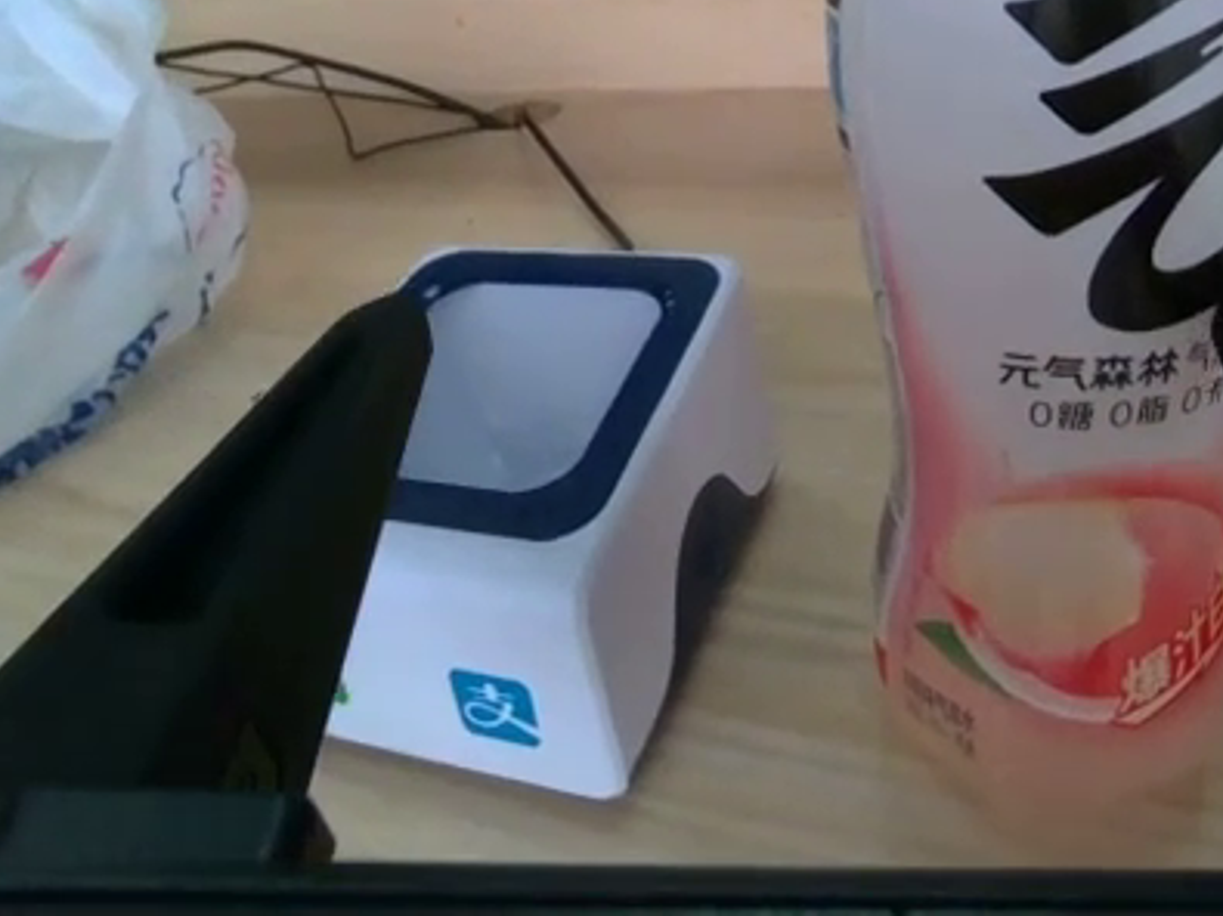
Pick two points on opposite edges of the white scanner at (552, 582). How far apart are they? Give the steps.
True size ≈ 12.2 cm
Edges: (518, 780), (609, 256)
Size in pixels = √((609 - 518)² + (780 - 256)²) = 532 px
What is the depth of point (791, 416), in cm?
30.0
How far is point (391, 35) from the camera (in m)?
0.613
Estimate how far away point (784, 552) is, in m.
0.254
